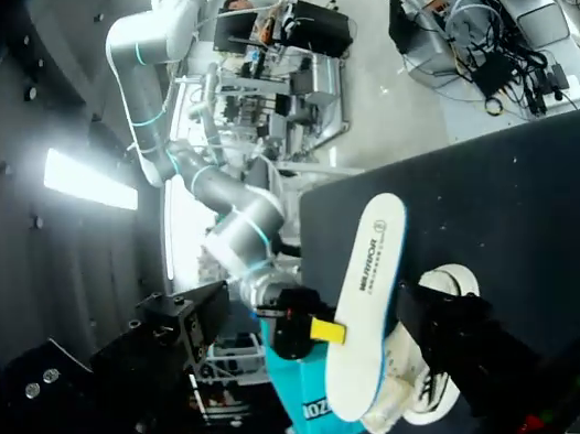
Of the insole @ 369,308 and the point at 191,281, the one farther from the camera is the point at 191,281.
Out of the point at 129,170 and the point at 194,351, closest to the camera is the point at 194,351.
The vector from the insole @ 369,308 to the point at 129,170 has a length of 4.95 metres.
